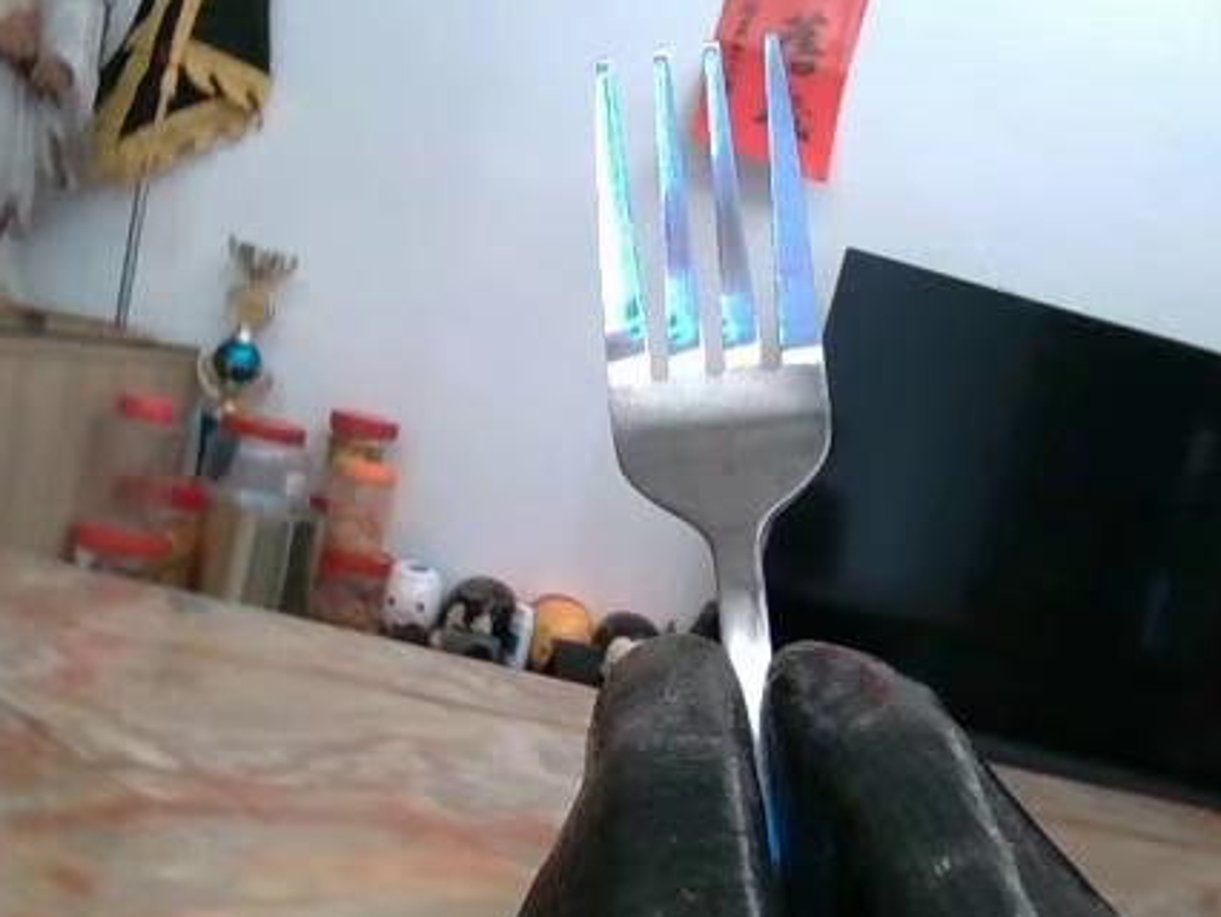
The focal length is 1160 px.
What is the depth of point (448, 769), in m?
0.71
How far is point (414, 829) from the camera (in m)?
0.60
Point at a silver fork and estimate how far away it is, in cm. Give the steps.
Position in the image: (729, 442)
Opposite edges: (609, 400), (822, 377)
Apparent span = √((822 − 609)² + (400 − 377)²) = 214 px
True span ≈ 2.3 cm
Distance = focal length × true span ÷ apparent span = 1160 × 2.3 ÷ 214 = 12.5 cm
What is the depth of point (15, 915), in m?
0.44
